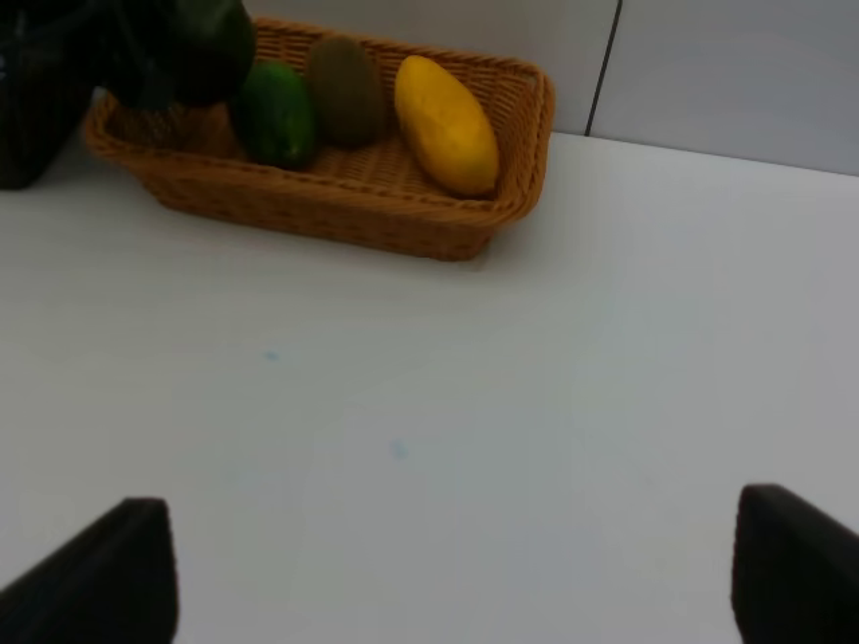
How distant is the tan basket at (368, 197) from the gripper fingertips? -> 400 millimetres
